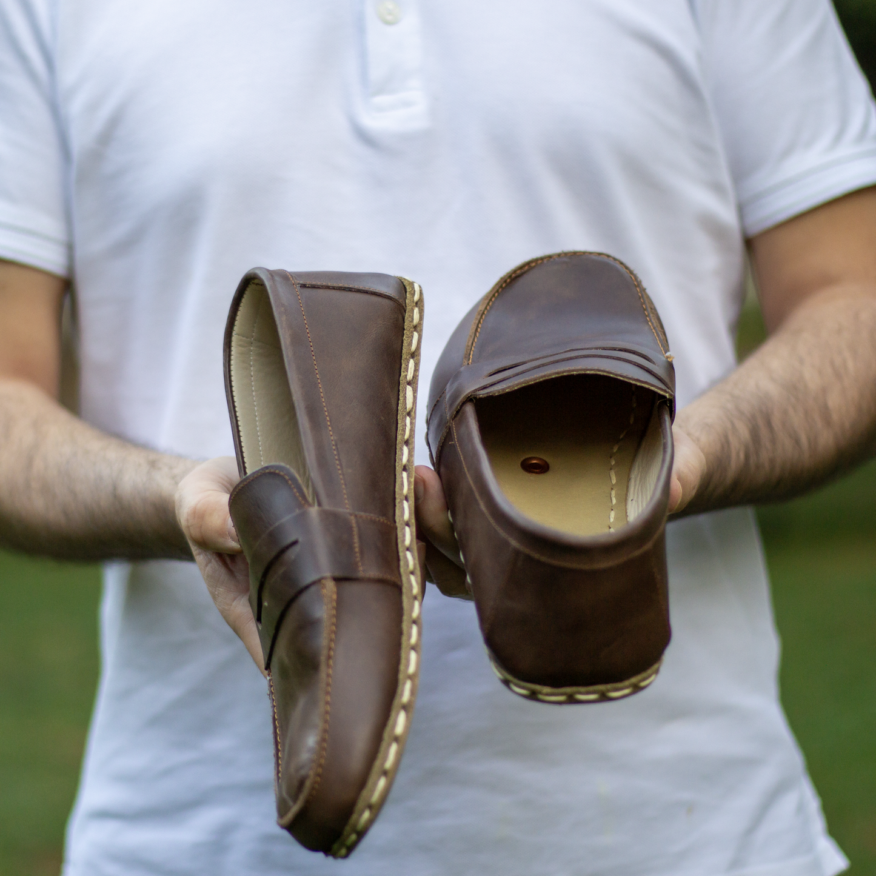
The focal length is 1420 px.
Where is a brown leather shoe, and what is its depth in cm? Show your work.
Pixel: (330, 531)
Edges: (322, 273), (344, 855)
Size in pixels = √((344 − 322)² + (855 − 273)²) = 582 px
Actual size ≈ 26.8 cm
Distance = focal length × actual size / size in pixels = 1420 × 26.8 / 582 = 65.4 cm
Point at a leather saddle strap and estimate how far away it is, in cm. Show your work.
Pixel: (541, 370)
Edges: (434, 404), (664, 364)
Size in pixels = √((664 − 434)² + (404 − 364)²) = 233 px
Actual size ≈ 11.3 cm
Distance = focal length × actual size / size in pixels = 1420 × 11.3 / 233 = 68.9 cm
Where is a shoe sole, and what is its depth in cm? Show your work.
Pixel: (408, 588)
Edges: (342, 856), (421, 291)
Size in pixels = √((421 − 342)² + (856 − 291)²) = 570 px
Actual size ≈ 26.0 cm
Distance = focal length × actual size / size in pixels = 1420 × 26.0 / 570 = 64.8 cm
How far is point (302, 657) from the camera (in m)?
0.627
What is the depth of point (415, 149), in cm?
80.4
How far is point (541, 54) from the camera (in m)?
0.806
